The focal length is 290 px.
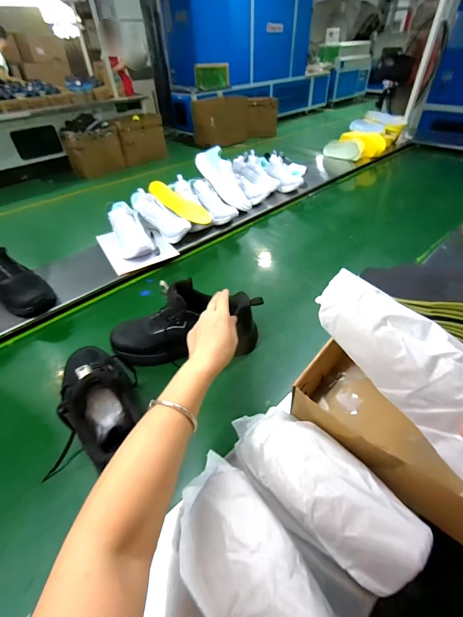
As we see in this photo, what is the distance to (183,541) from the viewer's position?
0.365 m

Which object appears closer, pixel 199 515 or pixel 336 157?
pixel 199 515

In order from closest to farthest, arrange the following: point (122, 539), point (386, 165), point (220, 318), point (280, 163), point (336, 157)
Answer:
point (122, 539) < point (220, 318) < point (280, 163) < point (336, 157) < point (386, 165)

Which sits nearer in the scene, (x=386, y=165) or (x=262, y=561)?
(x=262, y=561)

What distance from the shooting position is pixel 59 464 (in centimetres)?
47.9

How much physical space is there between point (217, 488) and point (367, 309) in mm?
285

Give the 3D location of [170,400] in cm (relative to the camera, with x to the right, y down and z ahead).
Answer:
(-7.3, 11.0, 34.5)

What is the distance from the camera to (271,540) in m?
0.314

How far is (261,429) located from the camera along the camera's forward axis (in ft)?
1.381

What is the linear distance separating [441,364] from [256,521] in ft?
0.862

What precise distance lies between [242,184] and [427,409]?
0.976m

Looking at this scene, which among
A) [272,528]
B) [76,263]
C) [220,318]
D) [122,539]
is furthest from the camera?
[76,263]

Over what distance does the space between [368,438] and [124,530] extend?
38.1 centimetres

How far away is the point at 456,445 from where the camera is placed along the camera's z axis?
0.240 metres

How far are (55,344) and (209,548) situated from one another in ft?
1.818

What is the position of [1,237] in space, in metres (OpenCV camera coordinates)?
(-1.255, -0.389, 1.579)

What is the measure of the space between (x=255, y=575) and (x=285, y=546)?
43 mm

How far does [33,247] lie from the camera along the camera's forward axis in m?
1.751

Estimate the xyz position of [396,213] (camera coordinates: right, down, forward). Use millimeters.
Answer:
(711, -407, 1243)

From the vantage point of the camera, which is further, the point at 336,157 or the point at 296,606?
the point at 336,157

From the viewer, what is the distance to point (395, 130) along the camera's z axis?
152.9 centimetres

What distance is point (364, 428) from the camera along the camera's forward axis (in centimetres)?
47.0

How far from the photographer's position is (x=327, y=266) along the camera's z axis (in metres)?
0.870
